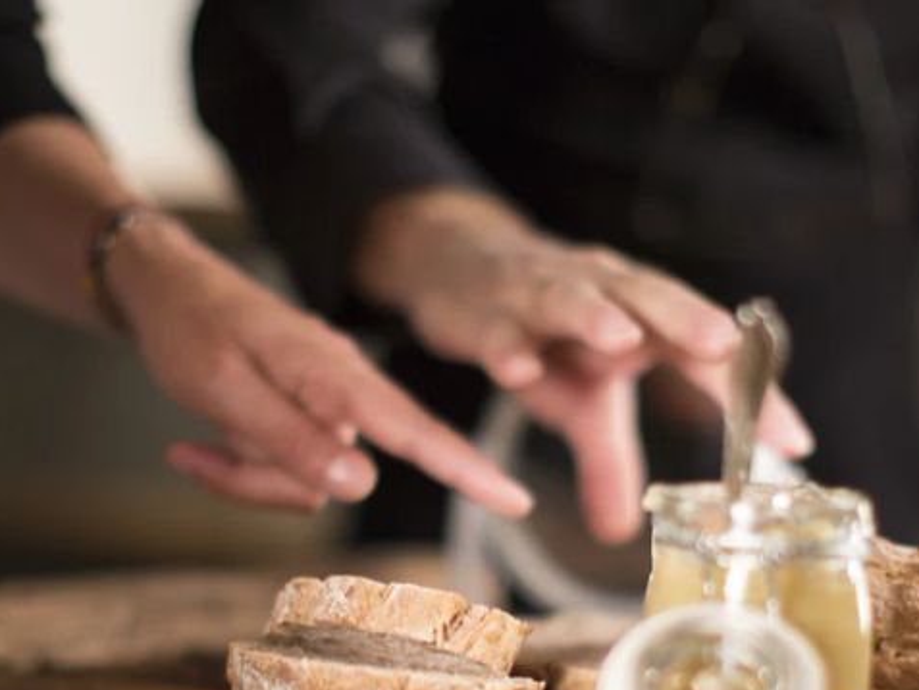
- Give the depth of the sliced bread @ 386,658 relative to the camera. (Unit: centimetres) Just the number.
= 98
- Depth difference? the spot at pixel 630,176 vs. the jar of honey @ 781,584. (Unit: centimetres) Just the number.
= 84
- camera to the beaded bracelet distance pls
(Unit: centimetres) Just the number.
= 125
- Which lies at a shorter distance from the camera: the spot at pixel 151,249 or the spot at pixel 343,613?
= spot at pixel 343,613
